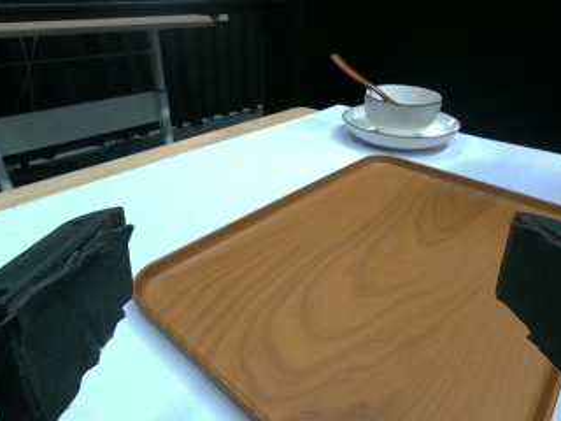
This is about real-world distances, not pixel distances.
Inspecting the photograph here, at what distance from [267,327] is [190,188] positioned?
237 mm

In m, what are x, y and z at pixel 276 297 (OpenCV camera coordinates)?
(-0.003, 0.066, 0.289)

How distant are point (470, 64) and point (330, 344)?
85.6cm

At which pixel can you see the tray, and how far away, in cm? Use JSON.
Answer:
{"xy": [381, 271], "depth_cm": 31.6}

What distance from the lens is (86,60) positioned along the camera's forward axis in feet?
6.236

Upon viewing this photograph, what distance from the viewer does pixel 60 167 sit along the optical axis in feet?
6.617

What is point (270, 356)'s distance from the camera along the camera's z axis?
24.1 centimetres

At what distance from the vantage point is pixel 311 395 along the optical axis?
21.9 centimetres

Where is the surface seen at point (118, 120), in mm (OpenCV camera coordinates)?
(-776, -432, 1812)

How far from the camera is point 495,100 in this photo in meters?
0.844

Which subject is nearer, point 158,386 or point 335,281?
point 158,386

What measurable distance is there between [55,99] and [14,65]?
0.212 metres

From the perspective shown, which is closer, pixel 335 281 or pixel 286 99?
pixel 335 281

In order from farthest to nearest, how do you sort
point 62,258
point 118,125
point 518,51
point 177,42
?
point 177,42
point 118,125
point 518,51
point 62,258

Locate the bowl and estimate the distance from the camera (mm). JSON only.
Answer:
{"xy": [404, 107], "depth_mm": 535}

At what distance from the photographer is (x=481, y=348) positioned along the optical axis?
24.8cm

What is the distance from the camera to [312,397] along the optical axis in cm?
21.7

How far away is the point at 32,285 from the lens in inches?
2.47

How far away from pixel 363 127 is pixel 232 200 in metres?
0.264
